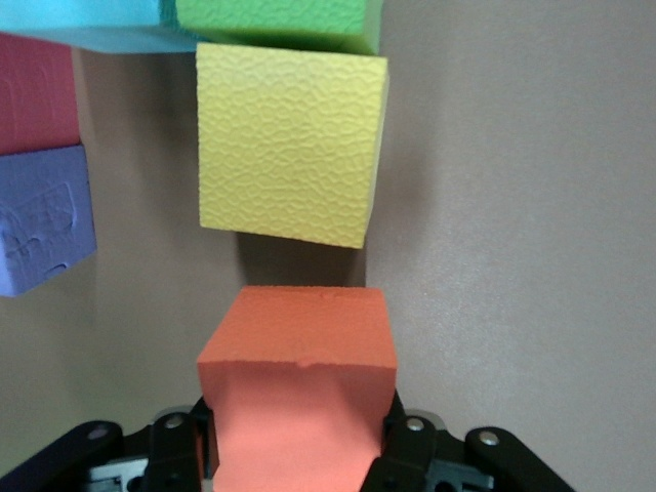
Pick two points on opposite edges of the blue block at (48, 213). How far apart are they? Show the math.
Physical size ≈ 6.3 cm
Edges: (48, 150), (48, 279)
Size in the image = 279 - 150 = 129 px
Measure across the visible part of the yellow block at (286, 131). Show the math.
Physical size ≈ 6.2 cm
Edges: (278, 236), (293, 51)
Size in the image = √((293 - 278)² + (236 - 51)²) = 186 px
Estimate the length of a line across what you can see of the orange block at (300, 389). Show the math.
Physical size ≈ 5.9 cm
Edges: (202, 389), (394, 389)
Size in the image = 394 - 202 = 192 px
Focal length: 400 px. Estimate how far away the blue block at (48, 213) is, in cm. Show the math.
Depth = focal length × physical size / size in the image = 400 × 6.3 / 129 = 19.5 cm
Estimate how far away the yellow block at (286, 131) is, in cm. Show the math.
Depth = focal length × physical size / size in the image = 400 × 6.2 / 186 = 13.3 cm
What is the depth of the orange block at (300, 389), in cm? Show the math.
Depth = focal length × physical size / size in the image = 400 × 5.9 / 192 = 12.3 cm
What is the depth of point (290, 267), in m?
0.216
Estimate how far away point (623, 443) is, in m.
0.223
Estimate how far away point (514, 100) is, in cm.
17.4
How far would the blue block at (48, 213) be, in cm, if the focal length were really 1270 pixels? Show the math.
Depth = focal length × physical size / size in the image = 1270 × 6.3 / 129 = 62.0 cm
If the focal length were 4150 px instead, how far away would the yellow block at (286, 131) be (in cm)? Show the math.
Depth = focal length × physical size / size in the image = 4150 × 6.2 / 186 = 138.3 cm
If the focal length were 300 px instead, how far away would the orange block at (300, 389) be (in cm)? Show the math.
Depth = focal length × physical size / size in the image = 300 × 5.9 / 192 = 9.2 cm
